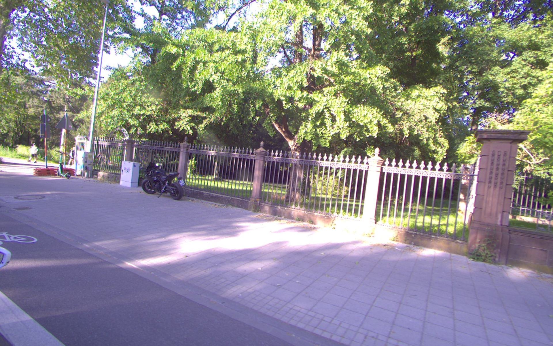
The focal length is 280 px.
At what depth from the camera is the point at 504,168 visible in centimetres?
597

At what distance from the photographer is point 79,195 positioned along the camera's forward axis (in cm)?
933

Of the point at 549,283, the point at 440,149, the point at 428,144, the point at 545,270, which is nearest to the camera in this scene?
the point at 549,283

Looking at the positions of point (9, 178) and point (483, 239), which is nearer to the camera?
point (483, 239)

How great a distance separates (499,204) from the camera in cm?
602

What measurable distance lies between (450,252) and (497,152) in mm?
2304

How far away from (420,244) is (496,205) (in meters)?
1.75

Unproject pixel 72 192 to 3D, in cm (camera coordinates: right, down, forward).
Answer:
(-705, 39, 975)

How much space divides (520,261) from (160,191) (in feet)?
33.8

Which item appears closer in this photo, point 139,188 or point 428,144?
point 428,144

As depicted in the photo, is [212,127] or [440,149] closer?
[440,149]

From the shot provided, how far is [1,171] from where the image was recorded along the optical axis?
14483 mm

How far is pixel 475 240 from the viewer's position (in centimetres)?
618

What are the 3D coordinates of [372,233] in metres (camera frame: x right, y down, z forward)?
(2.45, 1.30, 7.32)

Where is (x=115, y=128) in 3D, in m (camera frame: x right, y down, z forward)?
(-8.52, -2.63, 14.86)

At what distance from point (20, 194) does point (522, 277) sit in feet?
43.1

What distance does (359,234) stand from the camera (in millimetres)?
7520

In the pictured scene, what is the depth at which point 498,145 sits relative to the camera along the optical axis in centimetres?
603

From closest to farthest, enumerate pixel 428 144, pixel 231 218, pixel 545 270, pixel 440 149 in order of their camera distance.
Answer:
pixel 545 270, pixel 231 218, pixel 440 149, pixel 428 144

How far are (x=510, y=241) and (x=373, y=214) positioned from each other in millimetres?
2806

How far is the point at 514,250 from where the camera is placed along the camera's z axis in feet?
19.5

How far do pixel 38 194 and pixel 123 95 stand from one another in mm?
7947

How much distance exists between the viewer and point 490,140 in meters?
6.11
